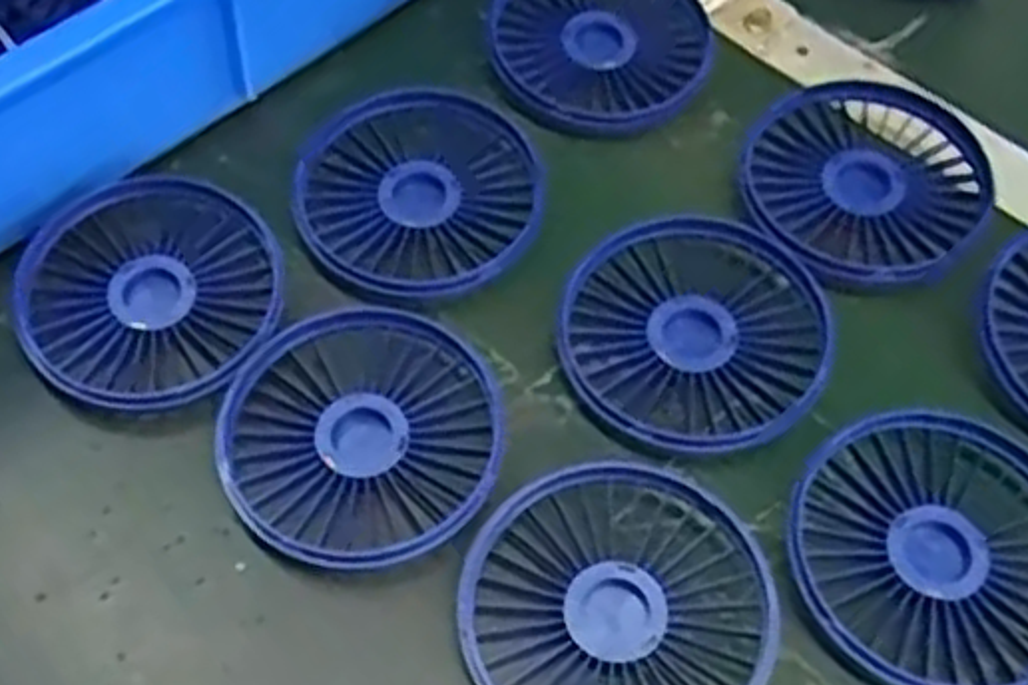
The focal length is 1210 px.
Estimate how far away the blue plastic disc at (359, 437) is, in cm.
37.9
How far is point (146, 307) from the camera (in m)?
0.403
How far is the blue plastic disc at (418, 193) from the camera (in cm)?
43.0
